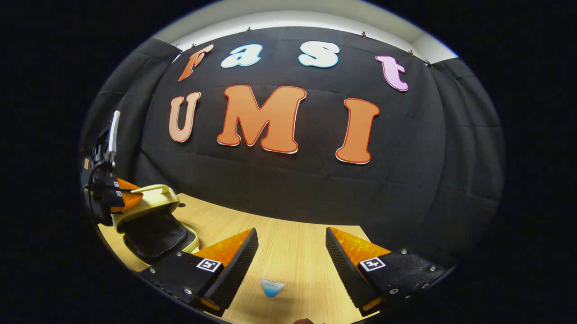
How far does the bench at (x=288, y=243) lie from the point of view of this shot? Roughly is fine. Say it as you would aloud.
twenty inches
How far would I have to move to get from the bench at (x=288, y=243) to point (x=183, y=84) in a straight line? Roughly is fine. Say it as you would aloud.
forty-two inches
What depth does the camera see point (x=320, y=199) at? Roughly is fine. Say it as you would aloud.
twenty-four inches
